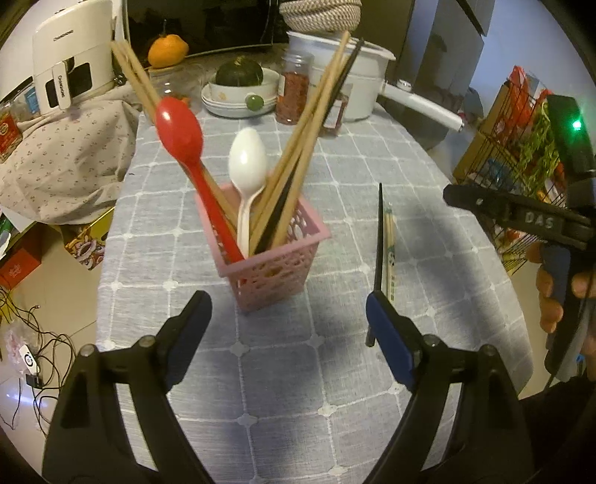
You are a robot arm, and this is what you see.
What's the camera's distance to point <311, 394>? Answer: ~16.8 cm.
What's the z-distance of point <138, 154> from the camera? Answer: ~33.2 cm.
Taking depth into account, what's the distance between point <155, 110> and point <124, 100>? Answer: ~47.0 cm.
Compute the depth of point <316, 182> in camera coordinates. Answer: ~32.3 cm.
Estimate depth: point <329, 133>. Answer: ~39.2 cm.
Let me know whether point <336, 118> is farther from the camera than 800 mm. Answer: No.
